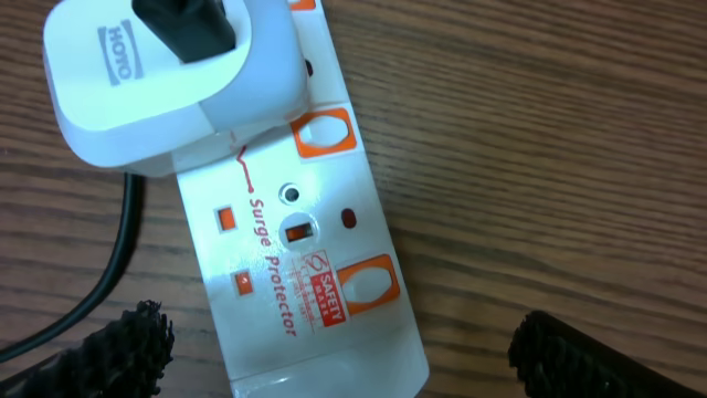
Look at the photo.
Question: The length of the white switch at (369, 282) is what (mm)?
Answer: 16 millimeters

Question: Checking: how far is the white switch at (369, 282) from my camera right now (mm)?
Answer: 121 millimeters

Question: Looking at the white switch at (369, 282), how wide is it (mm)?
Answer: 11 millimeters

